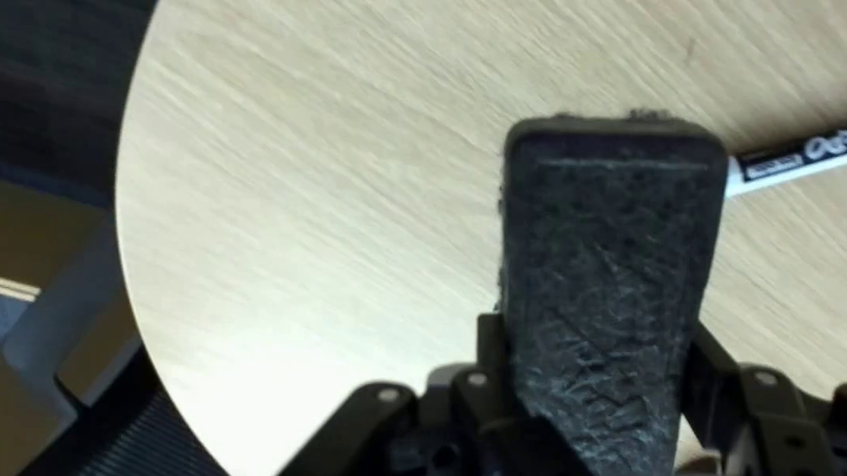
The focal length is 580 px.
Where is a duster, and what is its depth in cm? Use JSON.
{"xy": [608, 291], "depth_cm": 13.7}
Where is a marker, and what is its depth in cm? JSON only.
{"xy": [827, 153], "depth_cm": 24.6}
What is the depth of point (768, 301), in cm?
31.7
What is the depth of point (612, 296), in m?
0.138
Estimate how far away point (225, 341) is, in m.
0.360
